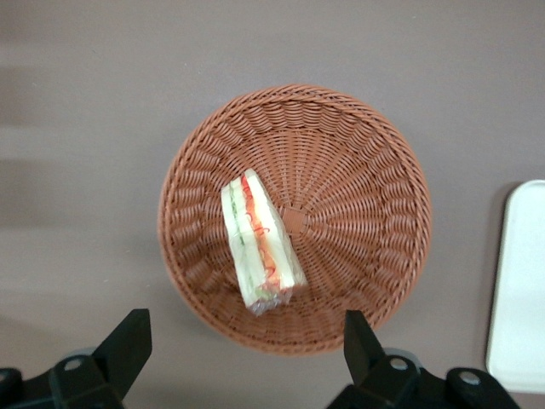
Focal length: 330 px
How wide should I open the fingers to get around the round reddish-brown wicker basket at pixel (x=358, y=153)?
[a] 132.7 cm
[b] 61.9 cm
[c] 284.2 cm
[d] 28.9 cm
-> [d]
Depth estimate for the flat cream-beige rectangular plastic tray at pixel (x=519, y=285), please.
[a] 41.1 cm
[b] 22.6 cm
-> [a]
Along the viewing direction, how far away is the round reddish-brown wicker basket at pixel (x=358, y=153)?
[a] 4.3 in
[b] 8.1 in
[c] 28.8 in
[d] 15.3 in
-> [d]
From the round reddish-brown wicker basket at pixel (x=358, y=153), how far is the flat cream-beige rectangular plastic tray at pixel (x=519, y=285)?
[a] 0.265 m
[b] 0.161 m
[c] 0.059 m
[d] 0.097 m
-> [a]
